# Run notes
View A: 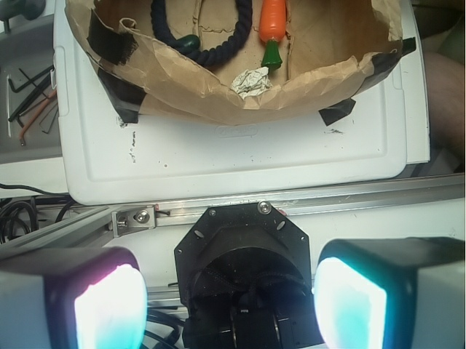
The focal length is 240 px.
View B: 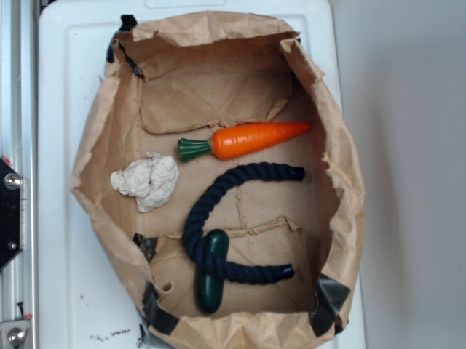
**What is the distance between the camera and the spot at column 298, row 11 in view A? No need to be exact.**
25cm

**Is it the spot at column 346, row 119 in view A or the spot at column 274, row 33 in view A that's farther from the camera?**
The spot at column 346, row 119 in view A

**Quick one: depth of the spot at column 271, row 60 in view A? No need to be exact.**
25cm

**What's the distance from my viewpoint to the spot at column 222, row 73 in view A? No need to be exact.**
27cm

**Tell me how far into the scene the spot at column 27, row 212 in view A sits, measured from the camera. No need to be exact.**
30cm

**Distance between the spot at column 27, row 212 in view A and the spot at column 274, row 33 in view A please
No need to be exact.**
38cm

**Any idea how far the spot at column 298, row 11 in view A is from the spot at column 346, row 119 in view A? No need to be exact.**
13cm

